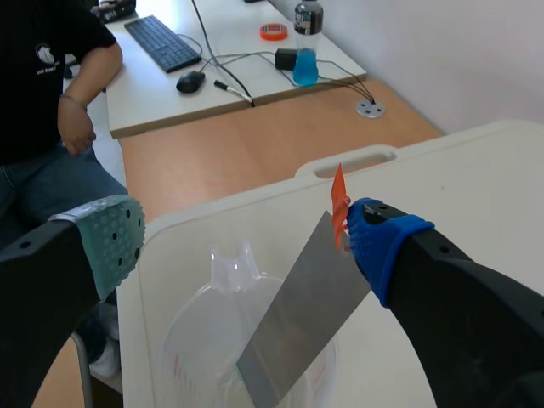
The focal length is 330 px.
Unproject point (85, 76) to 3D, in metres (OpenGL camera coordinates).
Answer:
(-0.497, 0.325, -0.852)

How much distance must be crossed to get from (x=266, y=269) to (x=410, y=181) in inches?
7.35

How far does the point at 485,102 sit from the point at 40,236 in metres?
0.759

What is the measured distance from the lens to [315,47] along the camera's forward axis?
2.785ft

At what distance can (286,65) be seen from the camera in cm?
92.9

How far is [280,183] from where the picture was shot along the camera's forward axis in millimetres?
360

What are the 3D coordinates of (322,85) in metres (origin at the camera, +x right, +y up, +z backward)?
(0.124, 0.317, -0.902)

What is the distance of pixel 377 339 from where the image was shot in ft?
0.845

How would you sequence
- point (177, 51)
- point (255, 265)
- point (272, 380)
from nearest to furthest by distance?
point (272, 380)
point (255, 265)
point (177, 51)

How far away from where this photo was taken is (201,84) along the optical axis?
0.901 metres

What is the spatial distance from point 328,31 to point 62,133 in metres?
0.855

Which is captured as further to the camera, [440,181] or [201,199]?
[201,199]

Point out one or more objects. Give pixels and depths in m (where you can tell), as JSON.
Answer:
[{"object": "clear beaker", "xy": [205, 341]}, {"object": "keyboard", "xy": [165, 42], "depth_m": 1.044}, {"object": "metal plate", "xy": [307, 314], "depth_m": 0.182}, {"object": "black shirt", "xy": [51, 84], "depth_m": 0.792}, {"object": "white table", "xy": [477, 187], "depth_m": 0.356}]

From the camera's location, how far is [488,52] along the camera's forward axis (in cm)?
60.8

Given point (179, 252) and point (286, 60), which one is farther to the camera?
point (286, 60)

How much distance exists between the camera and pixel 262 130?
31.02 inches

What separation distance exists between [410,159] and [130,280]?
32.2 cm

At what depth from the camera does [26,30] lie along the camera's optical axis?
0.711 meters
